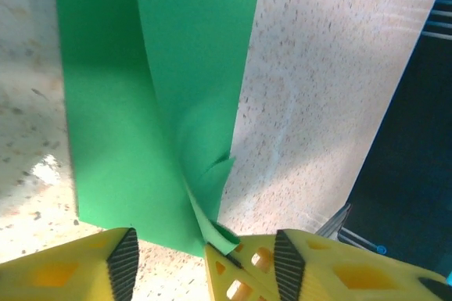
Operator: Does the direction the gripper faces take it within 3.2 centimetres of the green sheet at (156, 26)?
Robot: no
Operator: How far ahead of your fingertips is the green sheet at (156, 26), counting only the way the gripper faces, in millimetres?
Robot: It's 46 millimetres.
